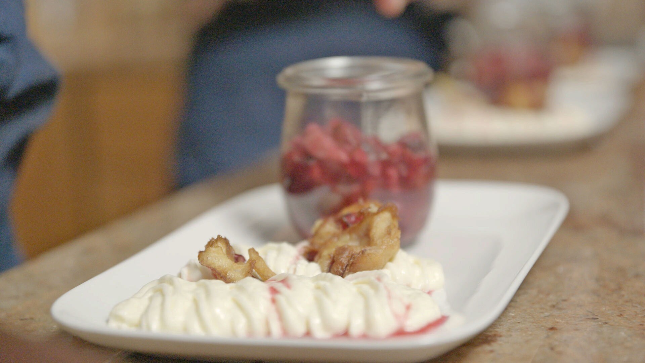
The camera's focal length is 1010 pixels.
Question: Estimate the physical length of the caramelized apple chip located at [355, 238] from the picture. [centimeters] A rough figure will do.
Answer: Roughly 4 centimeters.

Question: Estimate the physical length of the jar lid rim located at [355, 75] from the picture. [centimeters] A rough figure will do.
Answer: Roughly 8 centimeters.

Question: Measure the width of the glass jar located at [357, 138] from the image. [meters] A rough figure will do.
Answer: Roughly 0.07 meters.

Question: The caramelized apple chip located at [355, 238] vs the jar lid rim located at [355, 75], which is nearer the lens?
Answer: The caramelized apple chip.

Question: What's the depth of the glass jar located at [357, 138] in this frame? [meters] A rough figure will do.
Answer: Roughly 0.47 meters.

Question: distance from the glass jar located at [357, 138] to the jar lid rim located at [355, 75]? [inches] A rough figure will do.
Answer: Roughly 2 inches.

